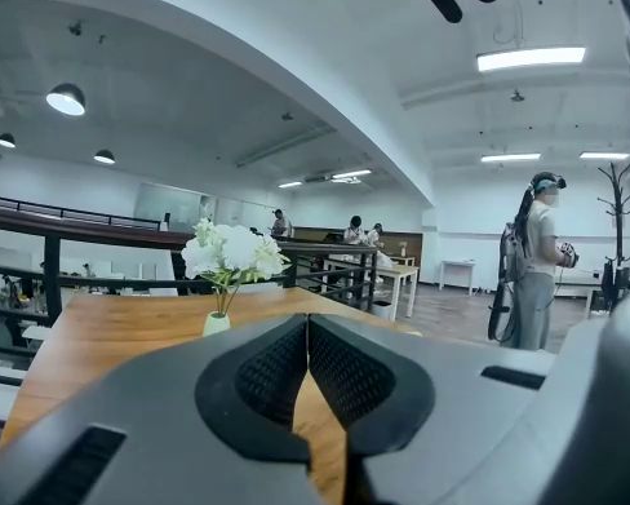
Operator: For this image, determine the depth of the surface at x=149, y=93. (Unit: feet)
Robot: 7.4 feet
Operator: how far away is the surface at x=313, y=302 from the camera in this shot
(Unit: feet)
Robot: 2.9 feet
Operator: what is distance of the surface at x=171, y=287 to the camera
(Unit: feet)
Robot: 2.6 feet
